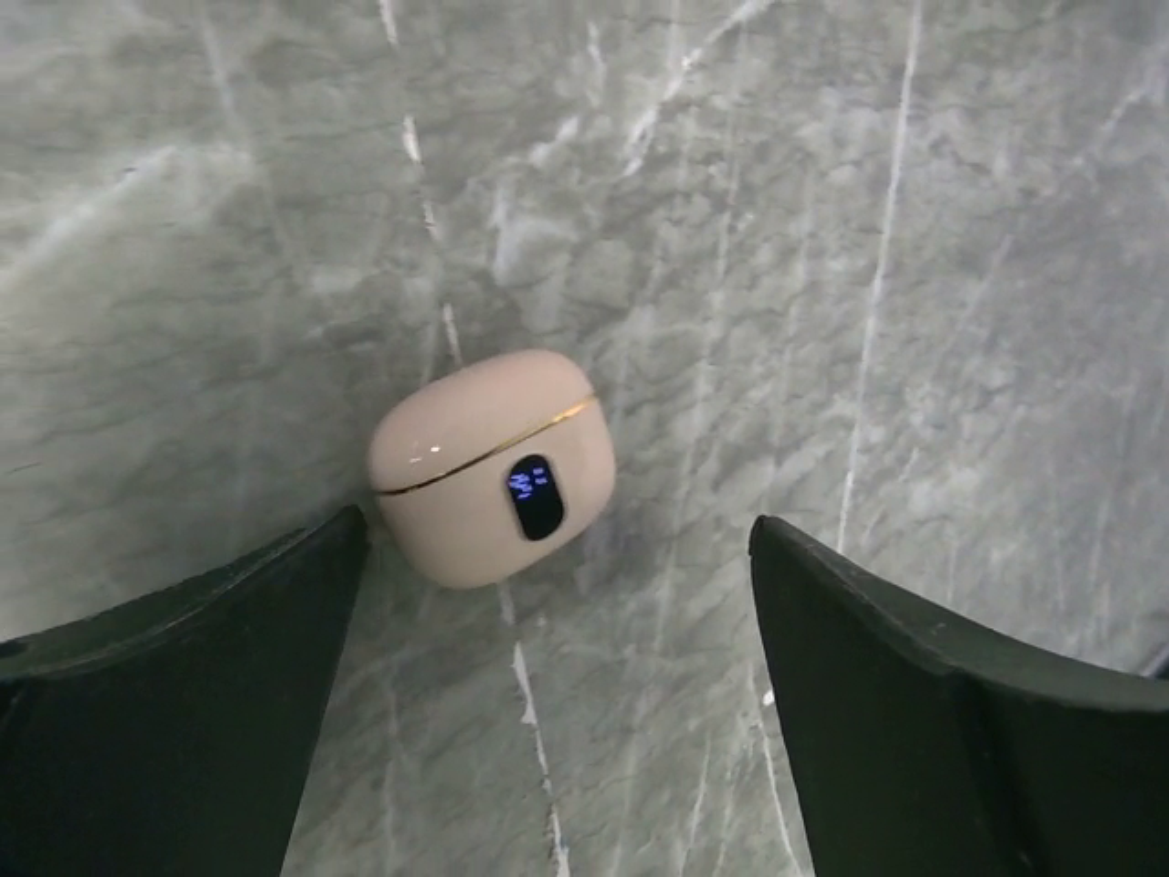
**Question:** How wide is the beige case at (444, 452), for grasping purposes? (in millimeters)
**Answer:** 52 mm

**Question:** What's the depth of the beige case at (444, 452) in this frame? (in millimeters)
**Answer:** 140 mm

